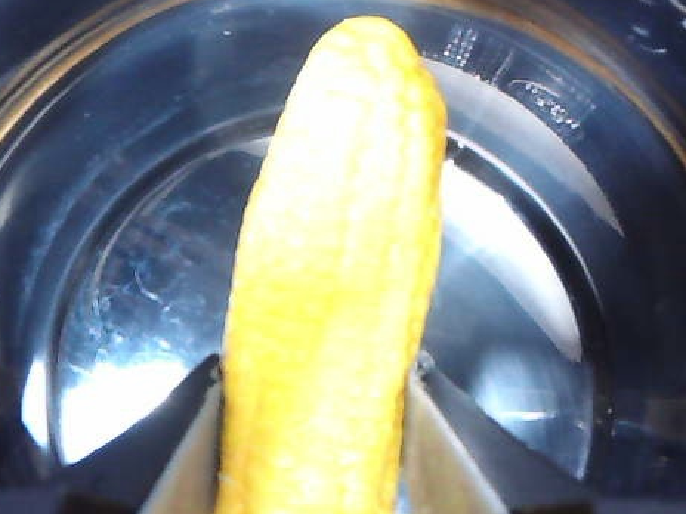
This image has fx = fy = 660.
3D dist the yellow corn near (x=339, y=260) to the spot at (x=17, y=457): 115 millimeters
closest to lens, the spot at (x=17, y=457) or the yellow corn near (x=339, y=260): the yellow corn near (x=339, y=260)
camera depth of the spot at (x=291, y=349): 110 millimeters
farther of the spot at (x=370, y=511) and the spot at (x=568, y=299): the spot at (x=568, y=299)
the spot at (x=209, y=452) observed depth: 109 millimeters
depth difference (the spot at (x=68, y=418) farther than the spot at (x=408, y=448)): 62 millimeters
